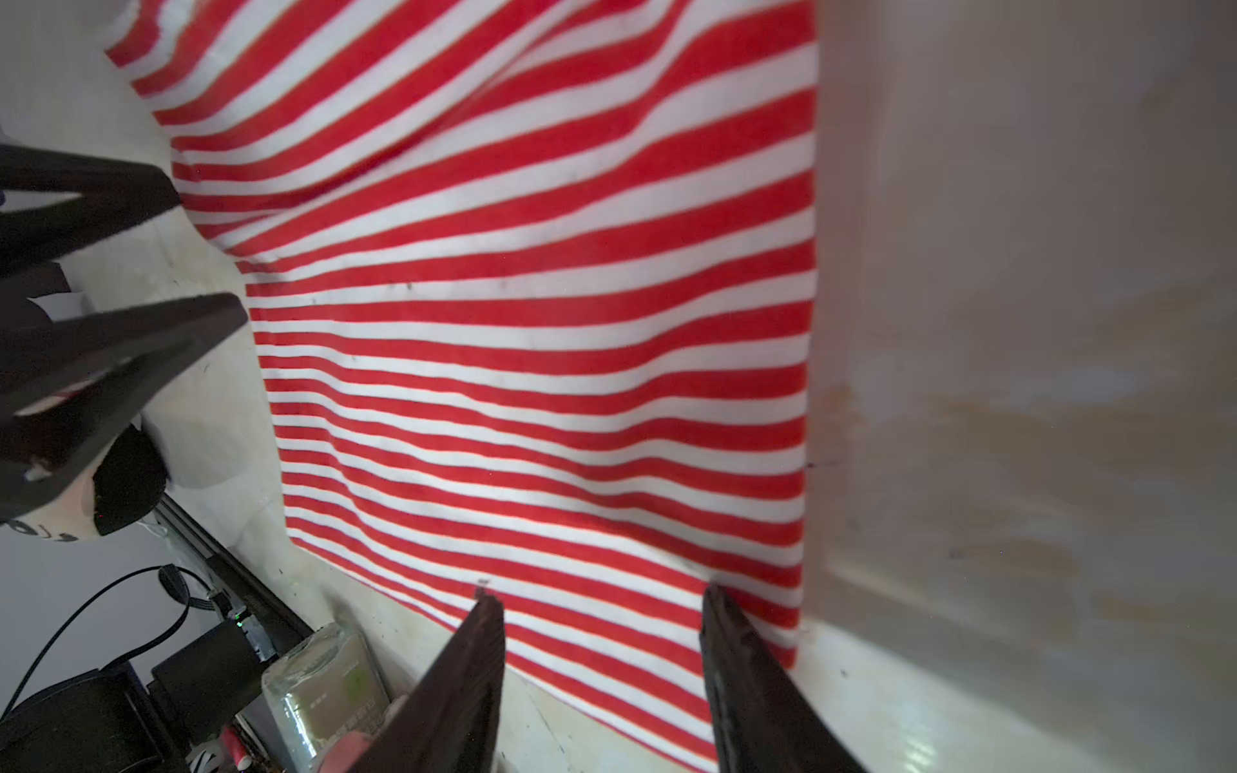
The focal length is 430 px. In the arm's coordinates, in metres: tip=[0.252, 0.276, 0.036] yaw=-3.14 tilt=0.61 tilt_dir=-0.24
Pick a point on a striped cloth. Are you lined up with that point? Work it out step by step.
Striped cloth: at (500, 194)
Going straight down, the gripper lands at: (643, 555)
Error right in the picture ~ -0.029 m
Error up in the picture ~ 0.081 m
Picture right, in the arm's axes = (cos(yaw), sin(yaw)) = (cos(-3.14), sin(-3.14)) = (-1.000, -0.002)
Picture up, in the arm's axes = (-sin(yaw), cos(yaw)) = (0.002, -1.000)
Move = error right * picture right + error up * picture up = -0.029 * (-1.000, -0.002) + 0.081 * (0.002, -1.000) = (0.029, -0.081) m
Target = tip + move = (0.252, 0.276) + (0.029, -0.081) = (0.281, 0.195) m
Distance to move = sqrt(0.029**2 + (-0.081)**2) = 0.086 m
Lined up (within 0.02 m)? 0.086 >= 0.02, so no
